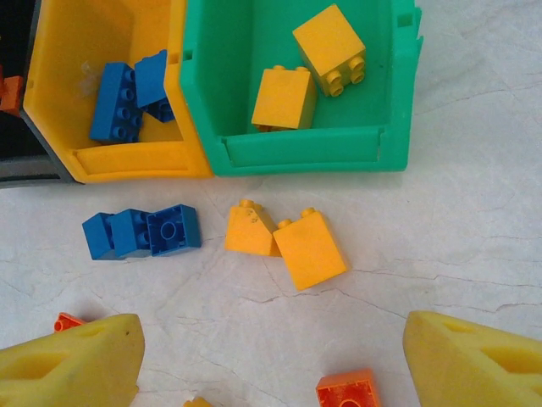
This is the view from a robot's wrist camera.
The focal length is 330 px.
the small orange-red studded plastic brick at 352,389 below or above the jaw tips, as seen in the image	Below.
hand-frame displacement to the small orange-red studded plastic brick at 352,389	Right: 4.7 cm, down: 10.5 cm, forward: 5.5 cm.
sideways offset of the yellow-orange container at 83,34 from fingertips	Left: 14.4 cm.
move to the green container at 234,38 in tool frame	Left: 2.5 cm, up: 7.4 cm, forward: 18.7 cm.
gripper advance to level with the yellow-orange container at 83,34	21.7 cm.
